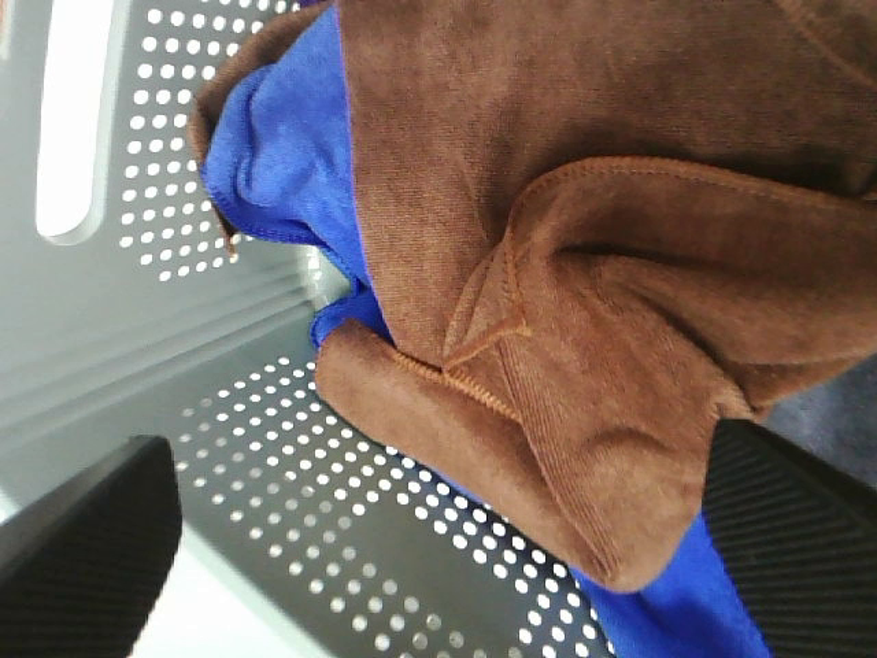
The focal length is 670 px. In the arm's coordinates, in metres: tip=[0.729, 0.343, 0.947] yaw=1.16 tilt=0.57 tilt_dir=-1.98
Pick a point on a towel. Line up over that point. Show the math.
Towel: at (589, 274)
Going straight down, the gripper lands at: (640, 283)
Gap right in the picture ≈ -0.017 m
Gap up in the picture ≈ -0.001 m
Picture right, in the arm's axes = (cos(yaw), sin(yaw)) = (cos(1.16), sin(1.16)) = (0.399, 0.917)
Picture up, in the arm's axes = (-sin(yaw), cos(yaw)) = (-0.917, 0.399)
Move = gap right × picture right + gap up × picture up = -0.017 × (0.399, 0.917) + (-0.001) × (-0.917, 0.399) = (-0.006, -0.016) m
Goal = tip + move = (0.729, 0.343) + (-0.006, -0.016) = (0.723, 0.327) m
Distance to move = √((-0.006)² + (-0.016)²) = 0.017 m
Lined up to begin with (within 0.02 m)? 0.017 < 0.02, so yes
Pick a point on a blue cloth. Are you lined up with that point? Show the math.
Blue cloth: at (276, 152)
Going straight down, the gripper lands at: (640, 283)
Gap right in the picture ≈ -0.159 m
Gap up in the picture ≈ 0.026 m
Picture right, in the arm's axes = (cos(yaw), sin(yaw)) = (cos(1.16), sin(1.16)) = (0.399, 0.917)
Picture up, in the arm's axes = (-sin(yaw), cos(yaw)) = (-0.917, 0.399)
Move = gap right × picture right + gap up × picture up = -0.159 × (0.399, 0.917) + 0.026 × (-0.917, 0.399) = (-0.087, -0.135) m
Goal = tip + move = (0.729, 0.343) + (-0.087, -0.135) = (0.642, 0.208) m
Distance to move = √((-0.087)² + (-0.135)²) = 0.161 m
Lined up (within 0.02 m)? 0.161 ≥ 0.02, so no
